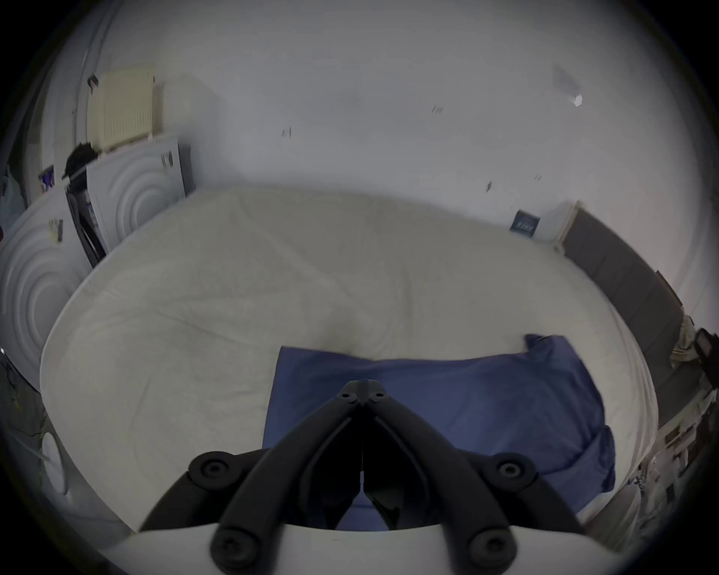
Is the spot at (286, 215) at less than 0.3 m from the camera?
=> No.
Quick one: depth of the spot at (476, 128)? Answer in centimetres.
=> It's roughly 68 cm from the lens.
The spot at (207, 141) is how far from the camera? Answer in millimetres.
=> It's about 762 mm away.
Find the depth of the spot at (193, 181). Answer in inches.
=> I'd estimate 36 in.
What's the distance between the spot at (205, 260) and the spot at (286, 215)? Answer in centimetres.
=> I'd say 29 cm.
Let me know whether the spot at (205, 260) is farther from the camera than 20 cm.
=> Yes.
